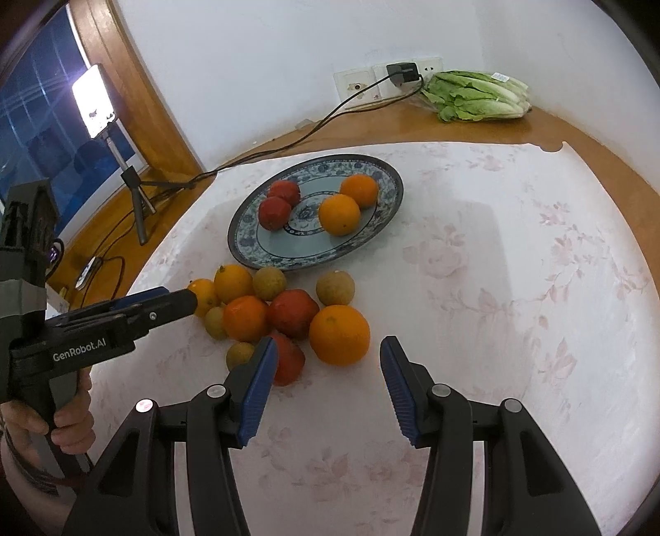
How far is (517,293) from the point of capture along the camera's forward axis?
137 mm

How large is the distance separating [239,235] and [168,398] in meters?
0.17

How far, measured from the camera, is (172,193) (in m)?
0.46

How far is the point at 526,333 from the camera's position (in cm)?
12.0

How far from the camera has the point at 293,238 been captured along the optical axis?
8.87 inches

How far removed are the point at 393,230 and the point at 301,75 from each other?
41.9 centimetres

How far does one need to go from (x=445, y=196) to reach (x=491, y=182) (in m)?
0.06

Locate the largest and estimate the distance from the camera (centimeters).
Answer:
[339,335], 13.1 centimeters

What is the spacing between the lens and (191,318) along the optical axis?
20.9 centimetres

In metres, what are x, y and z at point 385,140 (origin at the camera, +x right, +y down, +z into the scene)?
(0.079, -0.197, 0.324)

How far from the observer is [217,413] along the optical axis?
6.4 cm

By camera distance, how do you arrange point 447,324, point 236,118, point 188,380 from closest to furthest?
point 447,324, point 188,380, point 236,118

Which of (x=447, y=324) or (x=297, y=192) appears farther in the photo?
(x=297, y=192)

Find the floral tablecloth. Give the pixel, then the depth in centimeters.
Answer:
[495,289], 14.5 centimeters

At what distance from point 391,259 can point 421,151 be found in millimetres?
180

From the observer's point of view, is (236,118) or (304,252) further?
(236,118)

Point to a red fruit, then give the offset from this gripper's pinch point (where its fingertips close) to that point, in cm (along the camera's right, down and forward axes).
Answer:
[288, 359], offset (-2.4, 0.9, 0.6)

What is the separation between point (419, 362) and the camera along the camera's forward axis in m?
0.14

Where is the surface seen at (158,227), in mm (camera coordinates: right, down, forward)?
(-323, -93, 393)

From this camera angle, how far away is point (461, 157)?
0.795ft
